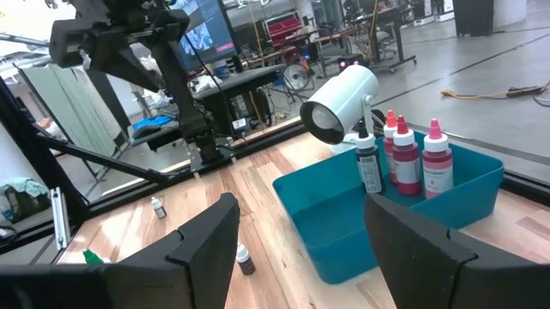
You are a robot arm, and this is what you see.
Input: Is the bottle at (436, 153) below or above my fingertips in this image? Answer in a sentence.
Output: In the image, the bottle at (436, 153) is above the fingertips.
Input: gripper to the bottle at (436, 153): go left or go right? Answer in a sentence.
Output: The lateral correction needed for the bottle at (436, 153) is to the right.
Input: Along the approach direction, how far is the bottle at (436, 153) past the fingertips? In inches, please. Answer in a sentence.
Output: The forward offset of the bottle at (436, 153) from the gripper's fingertips along the approach axis is 9.2 inches.
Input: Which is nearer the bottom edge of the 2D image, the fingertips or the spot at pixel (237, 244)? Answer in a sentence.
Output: The spot at pixel (237, 244) is closer to the bottom edge than the fingertips.
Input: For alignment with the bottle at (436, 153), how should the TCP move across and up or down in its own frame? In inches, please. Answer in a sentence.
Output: It's 7.6 inches right and 2.5 inches down in the gripper's frame.
